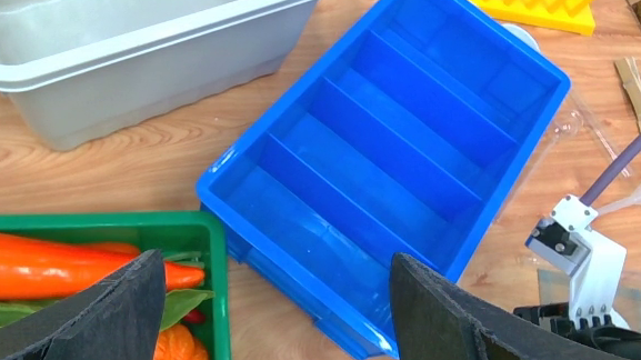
(1) Suppose the green crate at pixel column 169, row 231 moved straight down the image without any sideways drift. Would it end up in the left half of the frame?
1: no
2: yes
Solution: 2
(2) If the green crate at pixel column 169, row 231 were slid sideways to the nearer side edge of the photo, which edge would it reach, right or left?
1: right
2: left
Solution: 2
